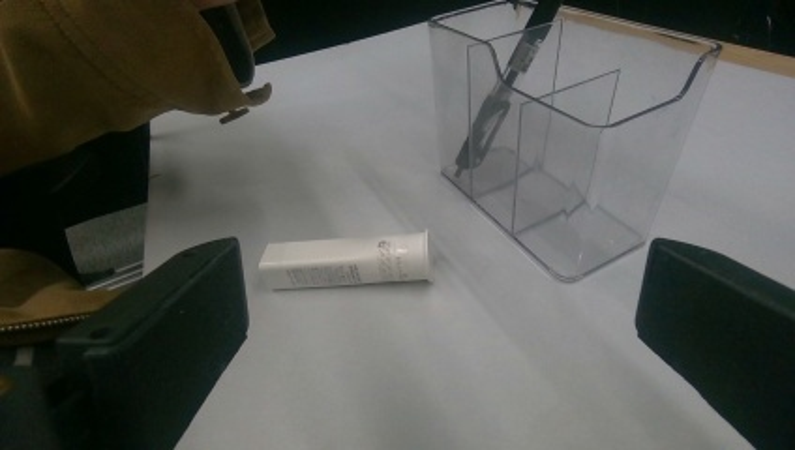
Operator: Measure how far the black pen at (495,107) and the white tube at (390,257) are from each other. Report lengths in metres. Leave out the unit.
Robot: 0.088
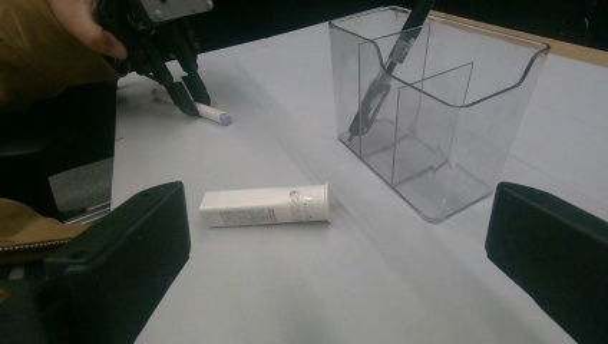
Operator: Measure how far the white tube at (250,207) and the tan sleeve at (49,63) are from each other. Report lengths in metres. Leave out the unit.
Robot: 0.297
